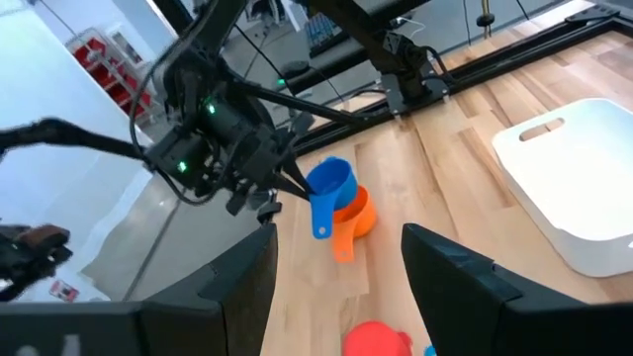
Input: How far do the arm's fingertips sit from the dark blue measuring cup?
Output: around 41.1 centimetres
